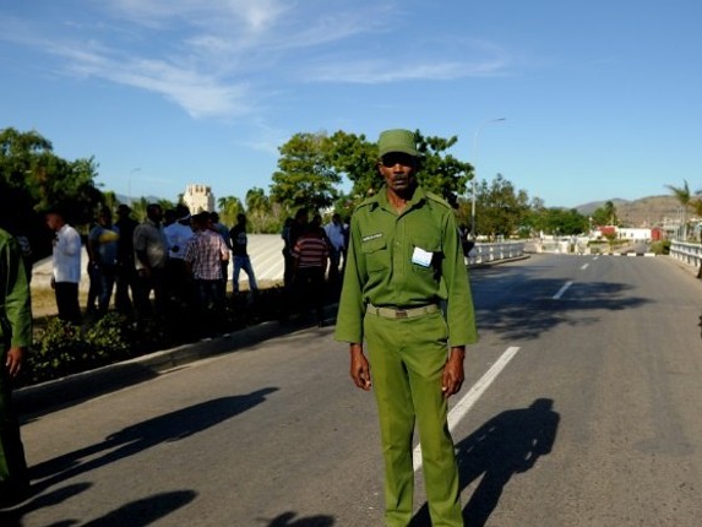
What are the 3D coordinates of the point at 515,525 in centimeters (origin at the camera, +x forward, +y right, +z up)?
(381, 91, -145)

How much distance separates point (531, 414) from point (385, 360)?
10.3ft

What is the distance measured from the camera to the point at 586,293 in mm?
17756

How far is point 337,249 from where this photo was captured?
16.2 m

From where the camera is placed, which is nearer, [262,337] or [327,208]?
[262,337]

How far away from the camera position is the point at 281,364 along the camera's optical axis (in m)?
8.47

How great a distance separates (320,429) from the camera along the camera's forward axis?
5.63 meters

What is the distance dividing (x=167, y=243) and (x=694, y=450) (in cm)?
867

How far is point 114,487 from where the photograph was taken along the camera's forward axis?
4402 millimetres

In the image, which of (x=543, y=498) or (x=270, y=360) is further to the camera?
(x=270, y=360)

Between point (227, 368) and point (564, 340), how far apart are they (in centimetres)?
509

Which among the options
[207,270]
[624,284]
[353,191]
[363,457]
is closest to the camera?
[363,457]

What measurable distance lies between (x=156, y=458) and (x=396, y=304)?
2582 millimetres

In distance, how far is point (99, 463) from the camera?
191 inches

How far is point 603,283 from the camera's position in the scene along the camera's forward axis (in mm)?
21154

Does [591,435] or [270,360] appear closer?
[591,435]

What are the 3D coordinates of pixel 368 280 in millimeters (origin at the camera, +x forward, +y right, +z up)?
(3515, 88, -85)

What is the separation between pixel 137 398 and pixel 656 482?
4.71m

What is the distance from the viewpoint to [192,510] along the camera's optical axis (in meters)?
4.02

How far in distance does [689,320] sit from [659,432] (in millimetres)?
8054

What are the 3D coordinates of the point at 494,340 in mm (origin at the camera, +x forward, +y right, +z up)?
(10162, 2126, -1136)

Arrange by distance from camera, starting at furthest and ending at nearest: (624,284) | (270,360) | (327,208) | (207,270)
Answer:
1. (327,208)
2. (624,284)
3. (207,270)
4. (270,360)

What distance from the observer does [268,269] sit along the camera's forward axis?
24244mm
